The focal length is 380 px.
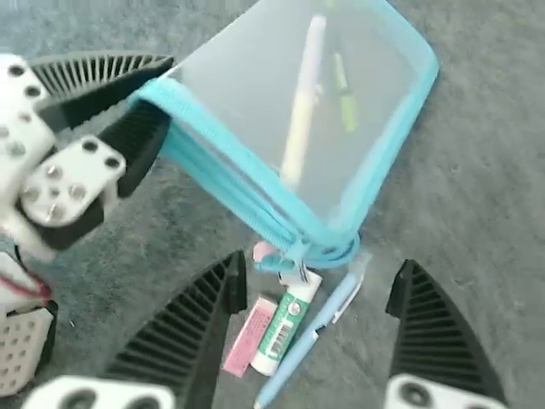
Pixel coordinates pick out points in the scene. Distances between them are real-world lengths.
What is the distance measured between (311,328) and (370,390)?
0.069m

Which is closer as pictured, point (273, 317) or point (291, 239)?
point (291, 239)

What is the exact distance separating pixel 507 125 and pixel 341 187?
0.171 metres

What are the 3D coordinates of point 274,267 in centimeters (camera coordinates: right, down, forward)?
(-0.4, 4.0, 24.3)

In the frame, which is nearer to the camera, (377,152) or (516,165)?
(377,152)

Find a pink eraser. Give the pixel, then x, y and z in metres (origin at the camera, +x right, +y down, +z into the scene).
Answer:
(244, 336), at (-0.026, 0.095, 0.278)

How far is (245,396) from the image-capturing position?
292 millimetres

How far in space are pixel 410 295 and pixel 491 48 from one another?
0.974 feet

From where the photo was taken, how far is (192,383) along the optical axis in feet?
0.267

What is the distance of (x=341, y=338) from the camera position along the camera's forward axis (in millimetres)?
299

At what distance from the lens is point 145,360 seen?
0.085m

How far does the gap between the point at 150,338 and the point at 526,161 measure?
0.332 meters

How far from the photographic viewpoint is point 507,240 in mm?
313

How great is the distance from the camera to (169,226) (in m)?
0.291

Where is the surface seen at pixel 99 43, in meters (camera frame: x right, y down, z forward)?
(-0.137, -0.122, 0.292)

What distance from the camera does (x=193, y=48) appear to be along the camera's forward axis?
0.976 feet

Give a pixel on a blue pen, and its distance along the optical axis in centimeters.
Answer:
[317, 327], 29.3 centimeters

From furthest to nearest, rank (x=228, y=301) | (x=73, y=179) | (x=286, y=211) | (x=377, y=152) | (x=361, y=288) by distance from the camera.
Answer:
1. (x=361, y=288)
2. (x=377, y=152)
3. (x=286, y=211)
4. (x=73, y=179)
5. (x=228, y=301)

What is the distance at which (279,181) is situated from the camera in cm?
20.6

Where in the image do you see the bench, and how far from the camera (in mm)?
(477, 170), 313 mm

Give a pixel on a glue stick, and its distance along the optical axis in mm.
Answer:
[285,327], 279 mm
